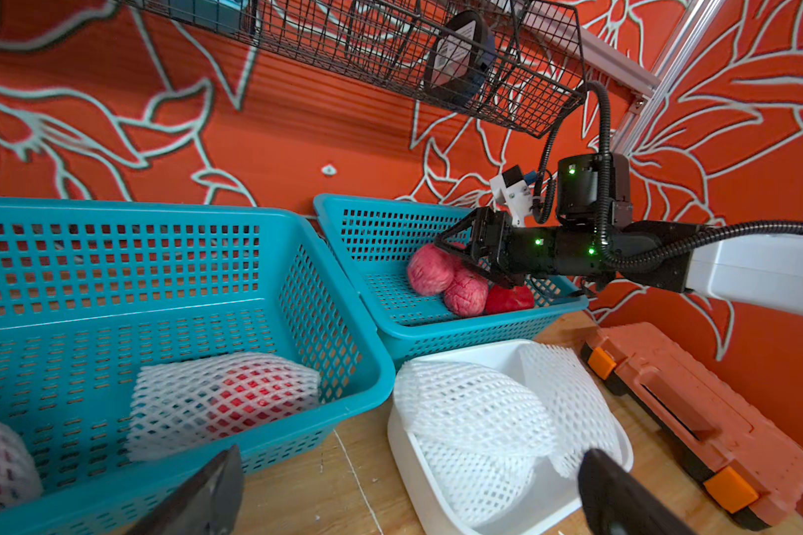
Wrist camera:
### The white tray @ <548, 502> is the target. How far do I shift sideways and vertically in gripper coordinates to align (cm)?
right by 11.3 cm, down by 19.6 cm

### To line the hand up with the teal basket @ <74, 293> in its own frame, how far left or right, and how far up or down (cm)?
left by 31.1 cm, down by 6.3 cm

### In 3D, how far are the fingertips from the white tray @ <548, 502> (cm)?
about 25.1 cm

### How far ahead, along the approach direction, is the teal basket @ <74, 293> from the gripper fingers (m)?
about 0.205 m

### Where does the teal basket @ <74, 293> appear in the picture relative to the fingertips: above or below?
above

